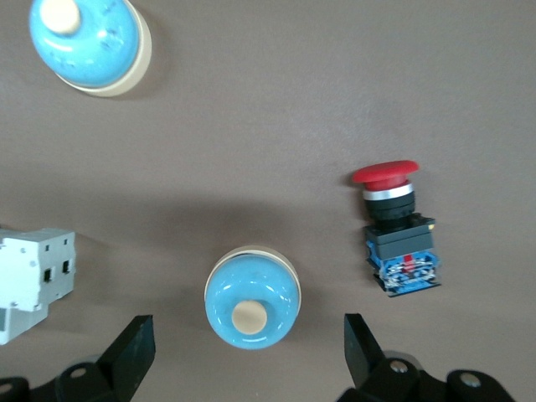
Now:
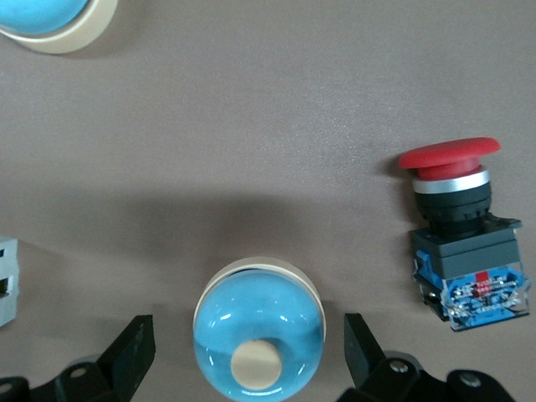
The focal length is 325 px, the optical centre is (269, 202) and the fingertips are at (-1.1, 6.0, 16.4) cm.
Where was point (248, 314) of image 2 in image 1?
[244, 284]
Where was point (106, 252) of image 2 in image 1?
[140, 242]
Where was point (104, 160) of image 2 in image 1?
[139, 174]
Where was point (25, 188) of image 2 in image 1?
[81, 194]
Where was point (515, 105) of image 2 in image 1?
[440, 134]
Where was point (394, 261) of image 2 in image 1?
[352, 249]
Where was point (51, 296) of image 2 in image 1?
[99, 274]
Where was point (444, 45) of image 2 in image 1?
[388, 91]
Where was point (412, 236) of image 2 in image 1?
[365, 230]
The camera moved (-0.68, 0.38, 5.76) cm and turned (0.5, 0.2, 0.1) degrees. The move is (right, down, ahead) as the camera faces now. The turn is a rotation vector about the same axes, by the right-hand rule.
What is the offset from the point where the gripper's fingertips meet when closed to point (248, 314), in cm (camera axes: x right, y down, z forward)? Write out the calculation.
In image 1: (244, 284)
Lens distortion: small
Without the rotation = (244, 284) rotated by (-0.5, -0.2, -0.1) degrees = (243, 287)
Shift in y = 287 − 314 = -27 px
Pixels from centre = 287 − 202 = 85 px
Depth = (focal length × move down − pixels from centre × move ahead) / shift = (325 × 0.38 − 85 × 5.76) / (-27) = (123.5 − 489.6) / (-27) = -366.1 / (-27) = 13.6 cm
Right of the camera = (x − centre x) × depth / focal length = (248 − 269) × 13.6 / 325 = -0.9 cm
Down from the camera = (y − centre y) × depth / focal length = (314 − 202) × 13.6 / 325 = 4.7 cm
From the fingertips = (right, down, depth) − fingertips = (-0.9, 4.7, 13.6) − (-1.1, 6.0, 16.4) = (0.2, -1.3, -2.8) cm
Between the fingers? maybe
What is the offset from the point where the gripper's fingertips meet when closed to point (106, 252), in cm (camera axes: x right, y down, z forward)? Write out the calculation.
In image 1: (140, 242)
Lens distortion: small
Without the rotation = (140, 242) rotated by (-0.5, -0.2, -0.1) degrees = (139, 245)
Shift in x = 139 − 106 = 33 px
Pixels from centre = 139 − 269 = -130 px
Depth = (focal length × move right − pixels from centre × move ahead) / shift = (325 × (-0.68) − (-130) × 5.76) / 33 = (-221 − (-748.8)) / 33 = 527.8 / 33 = 16.0 cm
Right of the camera = (x − centre x) × depth / focal length = (106 − 269) × 16.0 / 325 = -8.0 cm
Down from the camera = (y − centre y) × depth / focal length = (252 − 202) × 16.0 / 325 = 2.5 cm
From the fingertips = (right, down, depth) − fingertips = (-8.0, 2.5, 16.0) − (-1.1, 6.0, 16.4) = (-6.9, -3.5, -0.4) cm
Between the fingers? no
